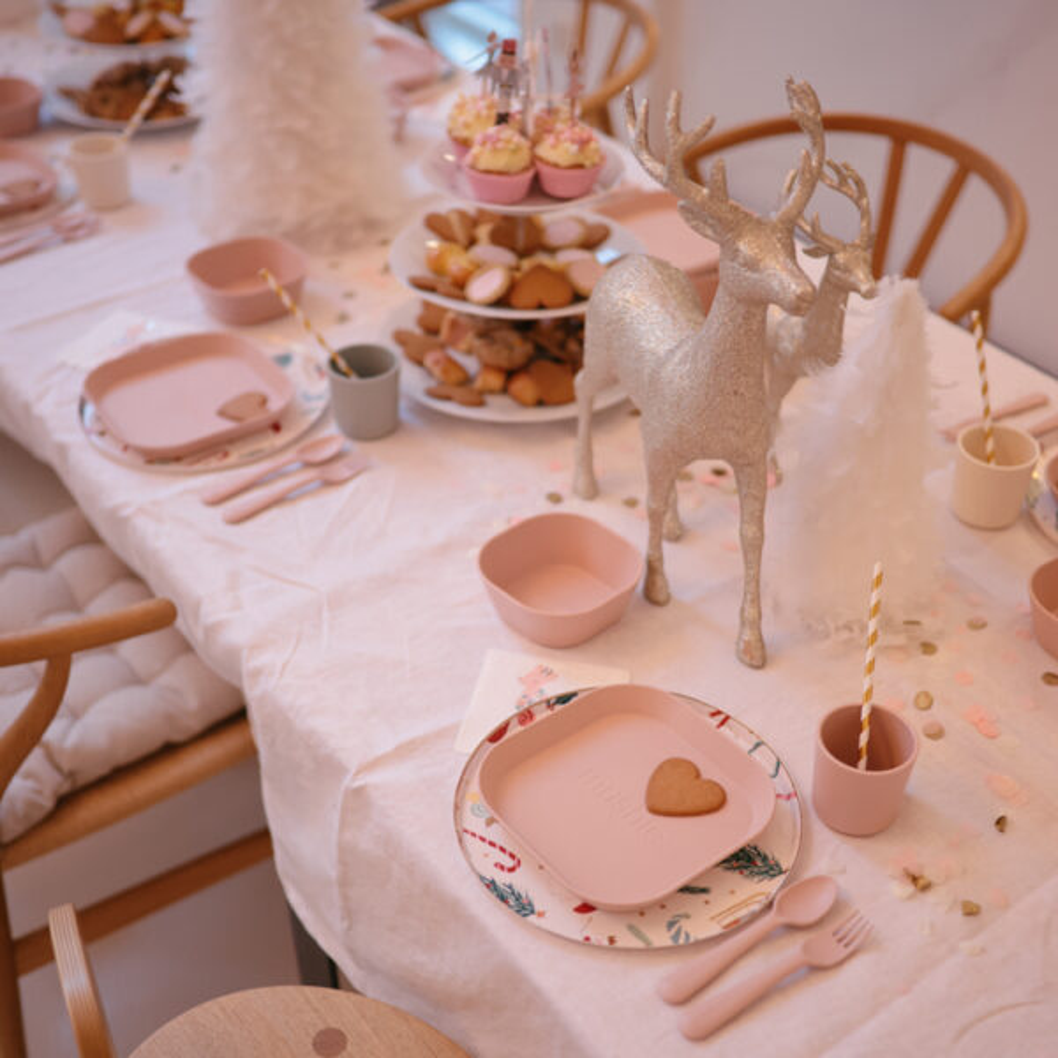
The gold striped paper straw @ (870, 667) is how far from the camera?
~1.2 metres.
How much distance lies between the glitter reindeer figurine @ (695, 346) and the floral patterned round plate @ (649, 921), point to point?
~0.4 metres.
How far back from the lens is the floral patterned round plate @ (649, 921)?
~1.2 metres.
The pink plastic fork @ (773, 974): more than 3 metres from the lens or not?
No.
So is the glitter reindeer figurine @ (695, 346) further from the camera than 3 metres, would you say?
No.
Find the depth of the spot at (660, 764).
~1.3 metres.
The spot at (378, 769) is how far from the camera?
~1.3 metres.
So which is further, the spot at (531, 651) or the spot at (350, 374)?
The spot at (350, 374).
